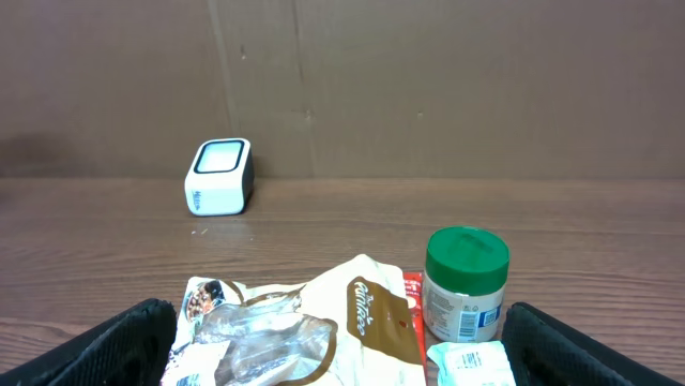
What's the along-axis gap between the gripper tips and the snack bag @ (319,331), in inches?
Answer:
4.7
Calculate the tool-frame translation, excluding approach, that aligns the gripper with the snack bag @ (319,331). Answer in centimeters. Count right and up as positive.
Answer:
-1.6, -13.1
